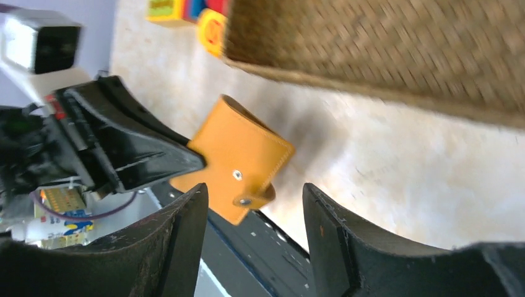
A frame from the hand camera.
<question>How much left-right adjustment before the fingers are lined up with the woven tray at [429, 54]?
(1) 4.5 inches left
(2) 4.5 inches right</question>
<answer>2</answer>
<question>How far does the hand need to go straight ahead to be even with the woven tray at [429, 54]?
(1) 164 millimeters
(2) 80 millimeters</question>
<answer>2</answer>
